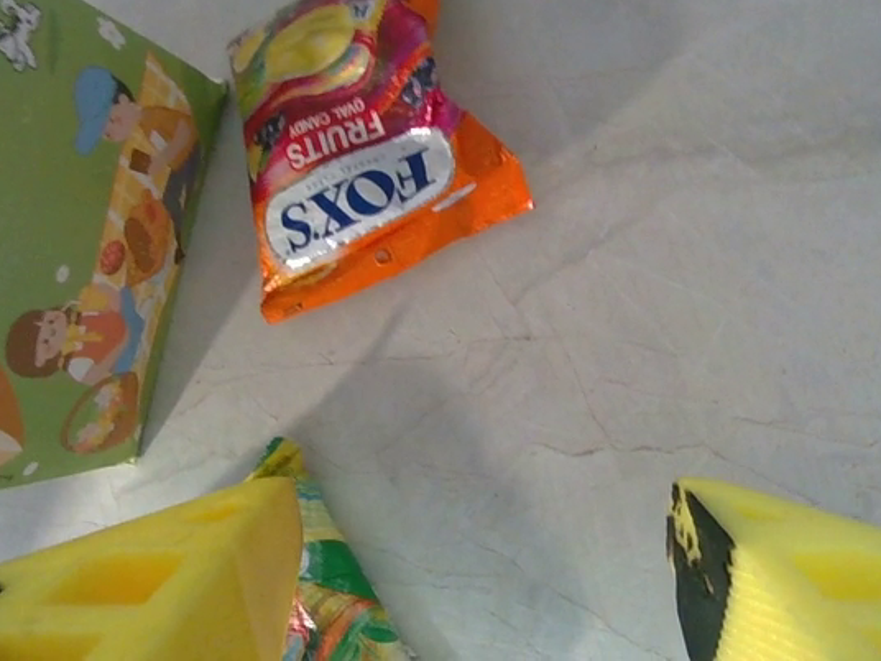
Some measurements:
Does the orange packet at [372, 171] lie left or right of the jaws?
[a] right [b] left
b
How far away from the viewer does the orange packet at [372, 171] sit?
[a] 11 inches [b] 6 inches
a
